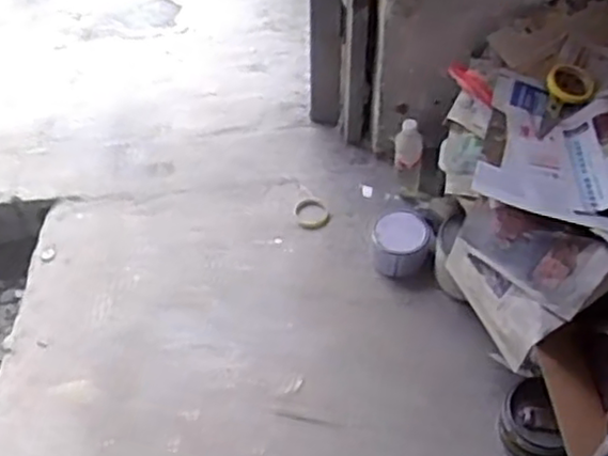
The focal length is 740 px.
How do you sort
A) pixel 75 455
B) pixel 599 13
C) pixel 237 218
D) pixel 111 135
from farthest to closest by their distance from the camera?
pixel 111 135
pixel 237 218
pixel 599 13
pixel 75 455

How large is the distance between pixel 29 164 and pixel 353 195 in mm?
895

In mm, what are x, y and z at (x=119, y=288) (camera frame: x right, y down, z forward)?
(-434, 143, 1735)

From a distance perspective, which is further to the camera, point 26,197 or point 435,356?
point 26,197

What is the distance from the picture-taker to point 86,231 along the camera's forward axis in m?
1.88

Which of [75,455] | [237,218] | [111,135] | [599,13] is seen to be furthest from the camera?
[111,135]

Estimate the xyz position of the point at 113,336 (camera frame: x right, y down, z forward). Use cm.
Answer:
(-42.6, 24.5, 165.2)

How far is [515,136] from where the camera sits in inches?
58.88

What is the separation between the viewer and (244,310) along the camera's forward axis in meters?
1.69

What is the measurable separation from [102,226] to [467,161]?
0.95 meters

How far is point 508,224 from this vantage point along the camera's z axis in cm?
138.0

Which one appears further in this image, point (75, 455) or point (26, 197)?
point (26, 197)

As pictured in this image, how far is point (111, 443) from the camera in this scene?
1436 mm

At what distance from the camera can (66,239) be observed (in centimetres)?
187.2

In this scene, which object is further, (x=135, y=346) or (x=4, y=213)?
(x=4, y=213)

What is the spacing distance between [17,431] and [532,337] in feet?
3.49

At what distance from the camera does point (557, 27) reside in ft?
5.54

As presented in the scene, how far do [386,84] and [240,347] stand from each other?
74.0 cm

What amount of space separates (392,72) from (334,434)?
87.3 cm

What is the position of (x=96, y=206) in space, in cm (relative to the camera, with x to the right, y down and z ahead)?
(-54.2, -5.5, 194.7)

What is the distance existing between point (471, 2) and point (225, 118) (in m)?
0.82

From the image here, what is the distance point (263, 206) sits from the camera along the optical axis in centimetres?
191.4

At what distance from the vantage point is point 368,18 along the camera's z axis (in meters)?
1.90
